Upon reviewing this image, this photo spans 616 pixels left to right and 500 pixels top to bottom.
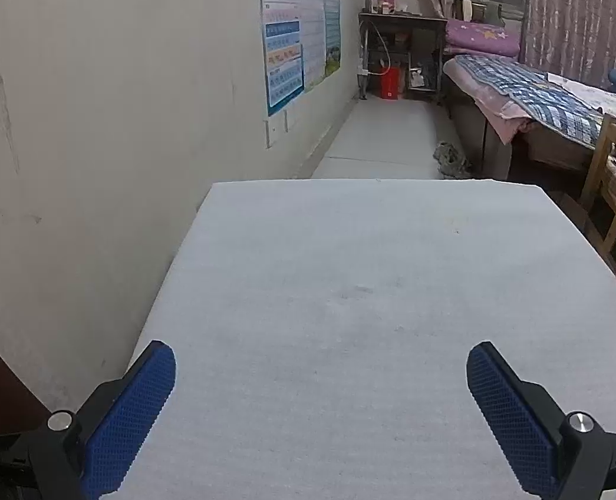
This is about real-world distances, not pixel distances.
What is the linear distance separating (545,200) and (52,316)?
0.741 meters

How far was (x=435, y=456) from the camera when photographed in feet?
0.685

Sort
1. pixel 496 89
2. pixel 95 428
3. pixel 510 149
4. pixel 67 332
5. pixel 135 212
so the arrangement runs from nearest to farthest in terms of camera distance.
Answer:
1. pixel 95 428
2. pixel 67 332
3. pixel 135 212
4. pixel 510 149
5. pixel 496 89

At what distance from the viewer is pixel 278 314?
327 mm

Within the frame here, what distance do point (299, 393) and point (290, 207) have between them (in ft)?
0.890

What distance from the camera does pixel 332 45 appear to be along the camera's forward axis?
1.668 m

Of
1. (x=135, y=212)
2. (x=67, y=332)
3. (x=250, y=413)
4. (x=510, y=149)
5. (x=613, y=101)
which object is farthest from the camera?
(x=613, y=101)

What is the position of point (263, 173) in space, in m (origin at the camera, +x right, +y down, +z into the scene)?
(-0.135, -0.229, 1.071)

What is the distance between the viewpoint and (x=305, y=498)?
0.634ft

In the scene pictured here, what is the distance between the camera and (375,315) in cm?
32.1

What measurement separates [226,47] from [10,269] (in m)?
0.659

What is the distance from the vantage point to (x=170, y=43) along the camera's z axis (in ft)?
1.777

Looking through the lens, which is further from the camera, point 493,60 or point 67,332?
point 493,60

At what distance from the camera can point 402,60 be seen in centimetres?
263.1

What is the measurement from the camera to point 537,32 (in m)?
2.195

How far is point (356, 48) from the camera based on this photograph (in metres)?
2.387

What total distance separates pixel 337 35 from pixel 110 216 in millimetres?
1753

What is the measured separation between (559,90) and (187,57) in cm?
154.9

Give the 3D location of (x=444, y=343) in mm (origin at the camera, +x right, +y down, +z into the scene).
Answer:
(117, 80, 289)

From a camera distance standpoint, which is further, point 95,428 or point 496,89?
point 496,89

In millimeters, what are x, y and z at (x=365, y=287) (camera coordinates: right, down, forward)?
(56, 37, 350)

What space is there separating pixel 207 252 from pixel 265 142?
28.44 inches

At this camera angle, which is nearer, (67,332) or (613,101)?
(67,332)
